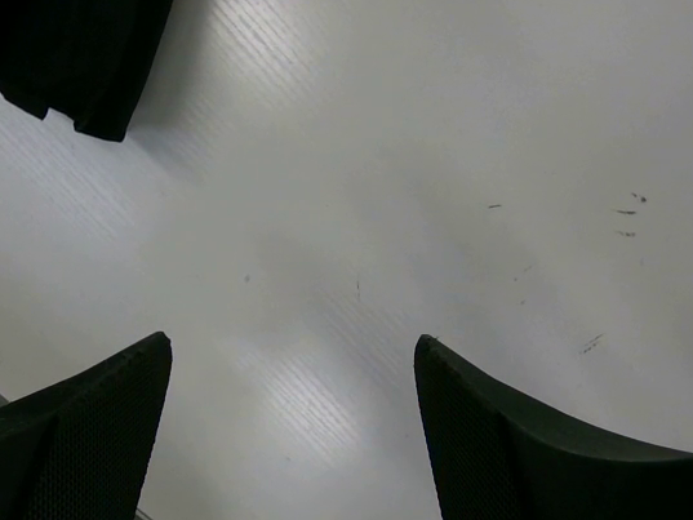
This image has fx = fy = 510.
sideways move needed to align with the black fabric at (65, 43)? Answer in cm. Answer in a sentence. The TCP must translate sideways to align with the black fabric at (65, 43), by 11.4 centimeters to the left.
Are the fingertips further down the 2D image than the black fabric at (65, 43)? Yes.
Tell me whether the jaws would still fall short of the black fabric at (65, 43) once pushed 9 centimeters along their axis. yes
